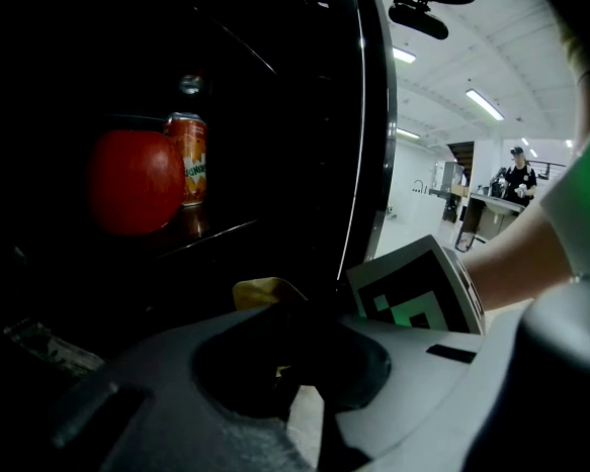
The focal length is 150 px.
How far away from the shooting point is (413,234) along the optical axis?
191.7 cm

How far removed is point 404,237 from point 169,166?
2.321 m

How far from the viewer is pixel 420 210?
2.152 metres

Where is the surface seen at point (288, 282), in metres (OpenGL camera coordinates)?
(-0.012, -0.092, -0.294)

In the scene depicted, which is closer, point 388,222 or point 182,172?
point 182,172

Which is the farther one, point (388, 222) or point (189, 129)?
point (388, 222)

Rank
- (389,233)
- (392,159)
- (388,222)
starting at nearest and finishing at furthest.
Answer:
(392,159) < (389,233) < (388,222)

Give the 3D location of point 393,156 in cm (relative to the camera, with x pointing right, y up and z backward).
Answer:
(15.3, 12.2, -19.7)

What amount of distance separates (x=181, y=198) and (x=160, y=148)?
0.036 m

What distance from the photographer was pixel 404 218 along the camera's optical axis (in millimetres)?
2340

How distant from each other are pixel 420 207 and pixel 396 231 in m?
0.799

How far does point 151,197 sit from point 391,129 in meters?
0.285

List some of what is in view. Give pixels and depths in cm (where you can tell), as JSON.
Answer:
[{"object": "container", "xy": [259, 293]}, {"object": "orange drink can", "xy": [187, 158], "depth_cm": 13.4}, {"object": "red round fruit", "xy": [134, 182]}]

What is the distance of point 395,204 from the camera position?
2.568 m

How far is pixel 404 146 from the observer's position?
3.817 metres

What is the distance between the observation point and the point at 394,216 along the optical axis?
256.3 cm

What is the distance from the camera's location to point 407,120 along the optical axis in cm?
312.0

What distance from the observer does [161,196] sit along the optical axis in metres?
0.068
